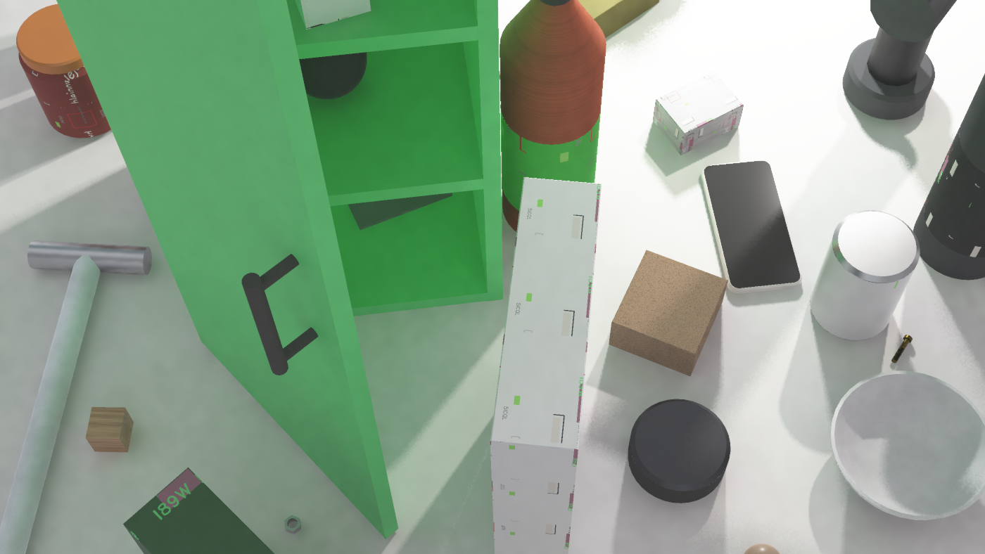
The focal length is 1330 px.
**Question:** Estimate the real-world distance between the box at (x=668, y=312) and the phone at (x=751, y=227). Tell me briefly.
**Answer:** Around 14.8 centimeters.

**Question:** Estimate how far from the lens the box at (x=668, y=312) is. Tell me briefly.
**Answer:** The camera is 117.9 centimeters from the box at (x=668, y=312).

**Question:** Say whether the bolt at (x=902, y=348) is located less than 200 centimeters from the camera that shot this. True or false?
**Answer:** true

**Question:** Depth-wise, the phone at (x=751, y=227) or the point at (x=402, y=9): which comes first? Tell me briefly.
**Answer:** Going with the point at (x=402, y=9).

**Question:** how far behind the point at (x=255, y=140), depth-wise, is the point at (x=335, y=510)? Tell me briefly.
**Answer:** My estimate is 44.4 centimeters.

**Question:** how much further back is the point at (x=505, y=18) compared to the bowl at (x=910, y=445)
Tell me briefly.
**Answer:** Estimated 26.8 centimeters.

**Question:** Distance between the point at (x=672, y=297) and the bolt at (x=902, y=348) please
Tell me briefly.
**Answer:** Roughly 21.4 centimeters in a straight line.

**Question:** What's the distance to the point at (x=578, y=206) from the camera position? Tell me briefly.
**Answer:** Looks like 92.0 centimeters.

